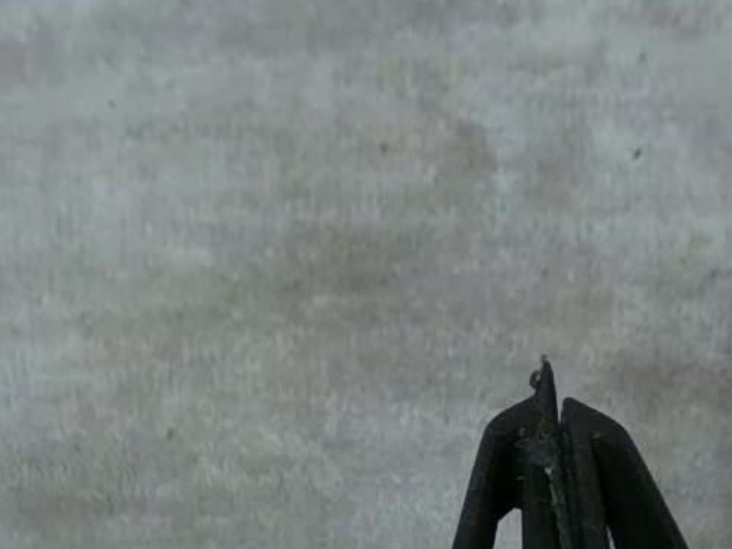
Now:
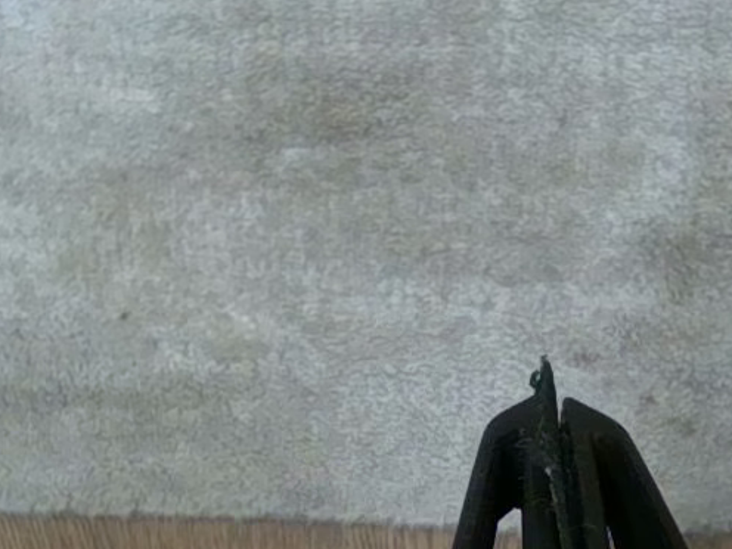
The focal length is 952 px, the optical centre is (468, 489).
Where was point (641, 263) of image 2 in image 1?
[612, 388]
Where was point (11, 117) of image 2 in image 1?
[90, 269]
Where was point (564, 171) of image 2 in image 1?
[546, 314]
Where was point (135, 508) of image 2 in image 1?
out of view
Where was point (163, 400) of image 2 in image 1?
[198, 508]
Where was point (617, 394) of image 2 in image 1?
hidden
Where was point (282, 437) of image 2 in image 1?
[301, 541]
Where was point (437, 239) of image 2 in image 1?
[440, 370]
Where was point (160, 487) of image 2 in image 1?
out of view
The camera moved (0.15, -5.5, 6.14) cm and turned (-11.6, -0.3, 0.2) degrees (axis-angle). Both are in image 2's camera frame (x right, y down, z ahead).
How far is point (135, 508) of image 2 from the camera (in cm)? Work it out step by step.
Match in image 1: out of view, so can't triangulate
Estimated depth ≈ 51.0 cm
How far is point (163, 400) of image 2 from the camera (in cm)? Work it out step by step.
Match in image 1: (198, 508)
Lens distortion: small
With the camera's turn undone = (198, 508) rotated by (11.6, 0.3, -0.2) degrees = (199, 314)
Parallax in y = 314 − 400 = -86 px
Pixels from centre = 314 − 489 = -175 px
Depth = (focal length × move down − pixels from centre × move ahead) ÷ parallax = (952 × (-5.5) − (-175) × 6.14) ÷ (-86) = (-5236 − (-1074.5)) ÷ (-86) = -4161.5 ÷ (-86) = 48.4 cm
